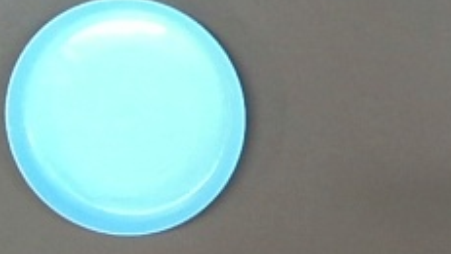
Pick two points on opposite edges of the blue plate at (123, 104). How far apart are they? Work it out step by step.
Real size ≈ 18.5 cm
Opposite edges: (6, 117), (245, 117)
Size in the image = 245 − 6 = 239 px
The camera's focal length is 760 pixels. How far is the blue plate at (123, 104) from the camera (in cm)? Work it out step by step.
Depth = focal length × real size / size in the image = 760 × 18.5 / 239 = 58.8 cm
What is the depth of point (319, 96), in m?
0.613
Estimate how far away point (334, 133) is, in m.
0.619
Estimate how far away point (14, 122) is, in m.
0.589
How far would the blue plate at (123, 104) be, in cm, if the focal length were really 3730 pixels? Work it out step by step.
Depth = focal length × real size / size in the image = 3730 × 18.5 / 239 = 288.7 cm
